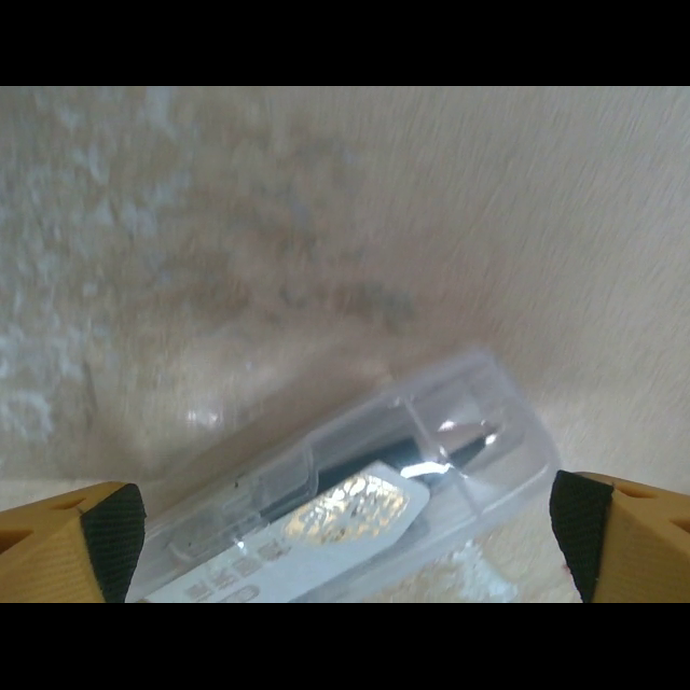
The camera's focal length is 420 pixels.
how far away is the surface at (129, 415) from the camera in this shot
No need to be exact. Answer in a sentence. It's roughly 4in from the lens.
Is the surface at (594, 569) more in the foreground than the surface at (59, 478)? yes
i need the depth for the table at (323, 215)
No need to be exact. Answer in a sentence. It's about 3in away.
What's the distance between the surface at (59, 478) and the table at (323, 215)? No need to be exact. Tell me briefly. Around 3in.
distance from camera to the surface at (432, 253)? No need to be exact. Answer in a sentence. It's about 4in away.
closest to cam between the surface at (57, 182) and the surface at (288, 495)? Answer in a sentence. The surface at (57, 182) is closest.
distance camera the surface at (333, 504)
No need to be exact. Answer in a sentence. I'd estimate 4in.
